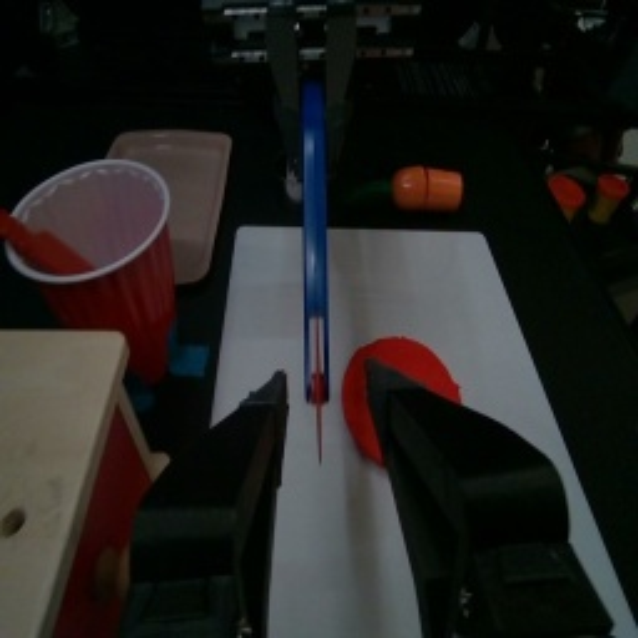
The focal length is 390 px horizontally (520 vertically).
Give the 3D distance separating the flat red disc located at (407, 357) and the white mat located at (377, 300).
[A] 2.9 cm [B] 2.0 cm [C] 6.3 cm [D] 4.2 cm
=> C
Give the 3D distance separating point (28, 178) and point (631, 380).
[A] 114.4 cm [B] 37.0 cm [C] 65.1 cm
=> C
Give the 3D distance separating point (489, 387) and point (586, 33).
[A] 131.2 cm [B] 63.8 cm
=> B
Give the 3D distance separating point (365, 270) and point (115, 280).
[A] 9.0 cm [B] 23.3 cm [C] 5.6 cm [D] 14.5 cm
=> B
For this image, is the camera closer to the flat red disc located at (407, 357) or not, when compared with point (586, 33)?
[A] Yes [B] No
=> A
Give me the depth of the white mat located at (377, 300).
[A] 138.8 cm [B] 36.7 cm [C] 57.1 cm [D] 89.1 cm
=> B
How far away does point (85, 439) sit from the point where this was shot?
[A] 16.7 cm [B] 23.6 cm
=> A
Depth estimate for point (489, 387), please.
[A] 22.0 cm [B] 31.9 cm
=> B
